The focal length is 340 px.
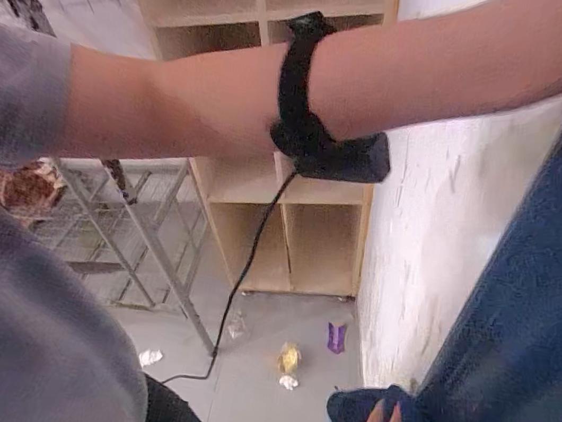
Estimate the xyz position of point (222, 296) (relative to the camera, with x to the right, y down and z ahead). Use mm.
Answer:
(-272, 398, 1579)

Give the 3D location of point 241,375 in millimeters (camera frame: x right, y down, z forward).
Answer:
(-169, 706, 1459)

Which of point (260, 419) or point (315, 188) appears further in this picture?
point (260, 419)

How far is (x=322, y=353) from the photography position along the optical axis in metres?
1.494

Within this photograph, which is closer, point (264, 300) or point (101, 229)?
point (101, 229)

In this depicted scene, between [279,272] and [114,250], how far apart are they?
739 millimetres

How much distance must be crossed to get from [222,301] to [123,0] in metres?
1.317

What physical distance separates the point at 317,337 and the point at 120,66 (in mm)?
1492

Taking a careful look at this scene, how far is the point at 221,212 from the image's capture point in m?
1.341

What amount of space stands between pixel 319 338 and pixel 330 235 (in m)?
0.515

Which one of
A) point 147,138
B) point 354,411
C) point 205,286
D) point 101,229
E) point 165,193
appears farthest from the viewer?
point 165,193

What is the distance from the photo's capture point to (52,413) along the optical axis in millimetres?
298

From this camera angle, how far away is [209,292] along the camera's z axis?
1588 mm

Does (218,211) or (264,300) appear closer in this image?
(218,211)

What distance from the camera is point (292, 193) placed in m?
1.239

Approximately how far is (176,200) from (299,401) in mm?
1284

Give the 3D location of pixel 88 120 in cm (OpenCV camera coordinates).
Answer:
(-15.9, -7.5, 28.1)

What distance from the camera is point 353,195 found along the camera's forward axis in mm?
1178

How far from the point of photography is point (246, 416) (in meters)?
1.349

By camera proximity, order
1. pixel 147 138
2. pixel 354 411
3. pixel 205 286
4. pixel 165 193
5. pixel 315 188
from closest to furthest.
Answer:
1. pixel 147 138
2. pixel 354 411
3. pixel 315 188
4. pixel 205 286
5. pixel 165 193

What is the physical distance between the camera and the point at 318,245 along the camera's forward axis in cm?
141.6

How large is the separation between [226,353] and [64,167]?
1.079 meters

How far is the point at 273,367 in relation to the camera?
4.851ft
